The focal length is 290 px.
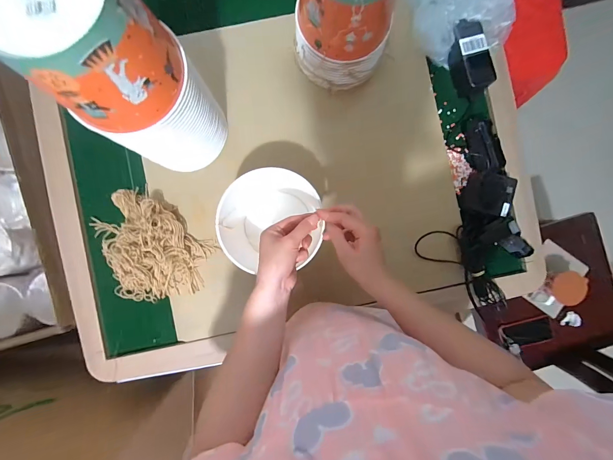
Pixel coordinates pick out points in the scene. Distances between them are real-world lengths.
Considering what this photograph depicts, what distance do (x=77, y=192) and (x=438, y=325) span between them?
688mm

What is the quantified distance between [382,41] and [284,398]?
1.838ft

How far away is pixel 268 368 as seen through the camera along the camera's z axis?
0.351 meters

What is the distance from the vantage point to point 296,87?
61.4 cm

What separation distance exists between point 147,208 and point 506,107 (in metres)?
0.733

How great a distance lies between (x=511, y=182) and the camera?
0.543 m

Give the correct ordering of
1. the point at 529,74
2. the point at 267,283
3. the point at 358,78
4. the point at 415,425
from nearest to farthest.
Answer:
the point at 415,425
the point at 267,283
the point at 358,78
the point at 529,74

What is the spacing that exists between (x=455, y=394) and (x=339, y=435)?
0.344ft

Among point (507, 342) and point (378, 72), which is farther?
point (507, 342)

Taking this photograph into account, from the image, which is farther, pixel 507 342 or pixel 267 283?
pixel 507 342

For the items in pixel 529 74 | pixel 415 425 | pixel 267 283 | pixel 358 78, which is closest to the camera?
pixel 415 425

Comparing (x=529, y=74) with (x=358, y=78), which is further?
(x=529, y=74)

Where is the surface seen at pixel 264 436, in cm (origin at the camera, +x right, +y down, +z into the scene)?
(-4.0, 19.5, 27.2)

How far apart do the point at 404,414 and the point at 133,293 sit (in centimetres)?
53.1

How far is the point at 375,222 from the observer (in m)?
0.620

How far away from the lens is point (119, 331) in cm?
57.4

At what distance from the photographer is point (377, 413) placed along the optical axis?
9.48 inches

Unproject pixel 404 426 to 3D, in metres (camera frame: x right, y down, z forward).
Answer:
(0.076, 0.153, 0.223)

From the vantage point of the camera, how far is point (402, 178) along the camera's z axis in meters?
0.599

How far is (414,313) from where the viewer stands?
38.0 centimetres

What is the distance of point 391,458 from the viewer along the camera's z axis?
208mm

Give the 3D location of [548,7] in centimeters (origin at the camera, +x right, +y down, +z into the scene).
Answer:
(63.0, -57.8, 74.7)

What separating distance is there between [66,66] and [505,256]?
0.698 m
